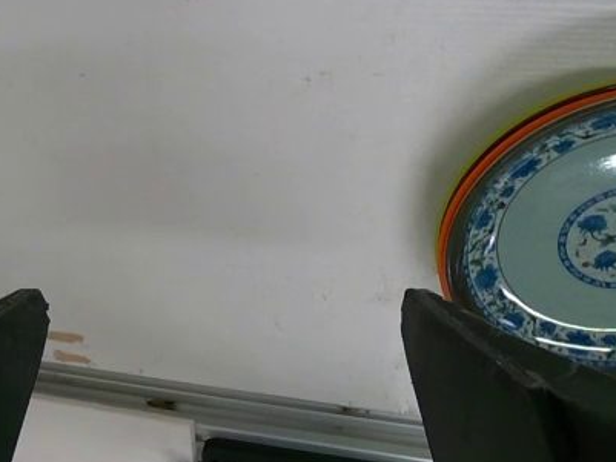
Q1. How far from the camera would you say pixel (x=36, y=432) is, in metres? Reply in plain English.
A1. I'd say 0.432 m.

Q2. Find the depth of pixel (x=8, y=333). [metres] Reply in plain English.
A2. I'd say 0.119 m.

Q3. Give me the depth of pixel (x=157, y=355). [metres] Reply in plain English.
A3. Maybe 0.379 m.

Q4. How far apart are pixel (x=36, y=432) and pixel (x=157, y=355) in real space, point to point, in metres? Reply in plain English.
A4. Close to 0.140 m.

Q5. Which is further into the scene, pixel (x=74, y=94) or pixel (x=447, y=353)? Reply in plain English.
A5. Probably pixel (x=74, y=94).

